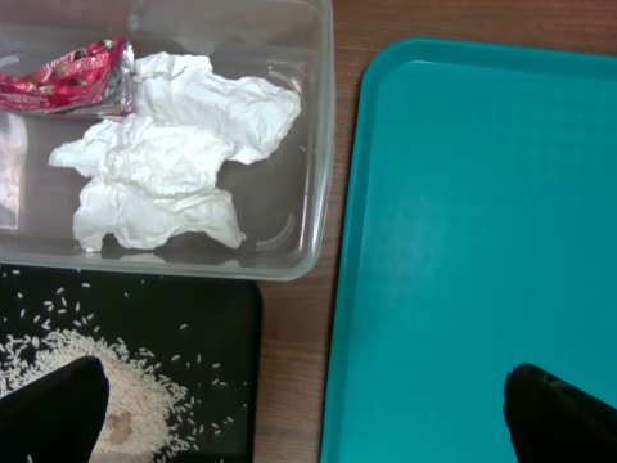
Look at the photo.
how far is it the spot at pixel [366, 363] to the spot at pixel [208, 144]
[A] 14.4 inches [B] 8.5 inches
[B] 8.5 inches
Camera distance of the spot at pixel [208, 144]?
[A] 5.6 inches [B] 3.8 inches [C] 8.3 inches [D] 12.1 inches
[D] 12.1 inches
What's the depth to the spot at pixel [154, 314]?
[A] 13.7 inches [B] 23.4 inches
[A] 13.7 inches
Please give distance of the spot at pixel [242, 203] from the spot at pixel [154, 314].
[A] 4.6 inches [B] 1.4 inches [C] 2.5 inches
[A] 4.6 inches
The spot at pixel [597, 107] is how far from the spot at pixel [414, 113]?
[A] 3.2 inches [B] 6.1 inches
[B] 6.1 inches
Could you estimate how far the spot at pixel [597, 107] is from the camera?
[A] 13.9 inches [B] 5.3 inches [C] 8.6 inches [D] 22.5 inches
[A] 13.9 inches
